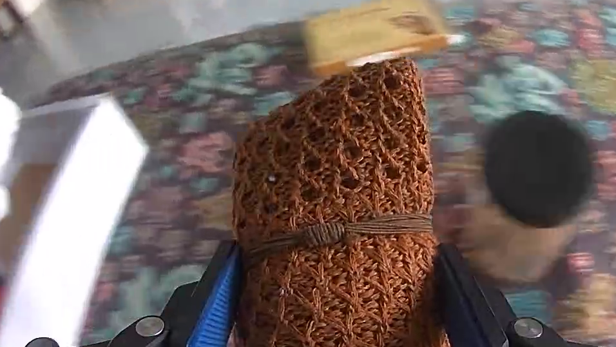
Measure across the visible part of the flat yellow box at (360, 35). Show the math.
True size ≈ 19.2 cm
Opposite edges: (305, 48), (443, 16)
Apparent size = sqrt((443 - 305)^2 + (48 - 16)^2) = 142 px
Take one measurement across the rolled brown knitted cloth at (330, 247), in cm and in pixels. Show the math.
True size ≈ 5.5 cm
Opposite edges: (241, 247), (436, 249)
Apparent size = sqrt((436 - 241)^2 + (249 - 247)^2) = 195 px
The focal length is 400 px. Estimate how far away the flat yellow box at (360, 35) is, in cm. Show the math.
Distance from the camera = focal length * true size / apparent size = 400 * 19.2 / 142 = 54.1 cm
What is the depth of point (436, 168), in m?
0.378
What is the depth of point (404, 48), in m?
0.488
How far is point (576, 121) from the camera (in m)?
0.373
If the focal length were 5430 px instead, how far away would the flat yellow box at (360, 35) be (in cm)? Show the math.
Distance from the camera = focal length * true size / apparent size = 5430 * 19.2 / 142 = 734.2 cm
